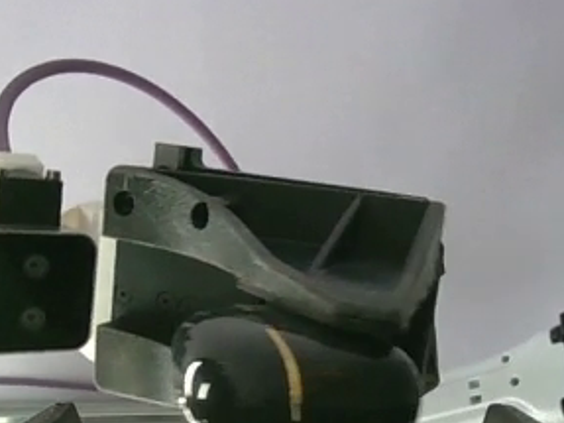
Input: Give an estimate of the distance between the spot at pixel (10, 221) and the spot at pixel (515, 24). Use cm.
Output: 55.3 cm
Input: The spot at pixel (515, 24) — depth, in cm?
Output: Maybe 69.6 cm.
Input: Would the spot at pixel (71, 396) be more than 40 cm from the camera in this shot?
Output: Yes.
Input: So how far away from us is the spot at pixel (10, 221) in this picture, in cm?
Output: Depth: 26.1 cm.
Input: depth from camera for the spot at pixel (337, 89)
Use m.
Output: I'd say 0.718 m.
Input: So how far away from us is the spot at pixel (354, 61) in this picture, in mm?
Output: Its depth is about 708 mm.
